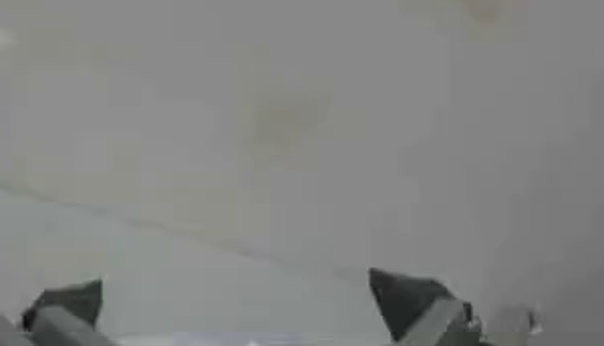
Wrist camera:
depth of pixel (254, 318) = 53.8 cm
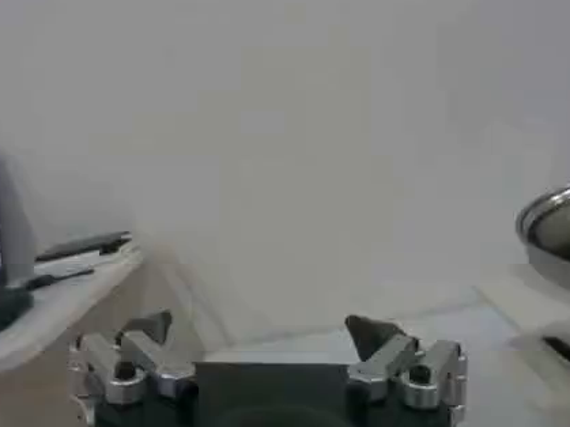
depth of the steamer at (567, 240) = 43.7 cm
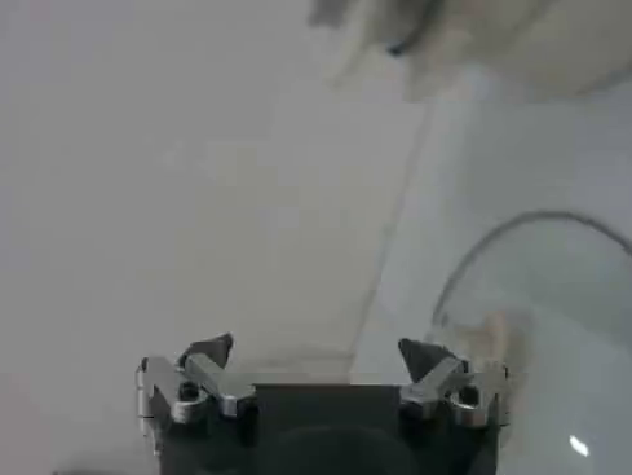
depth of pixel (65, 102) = 62.3 cm
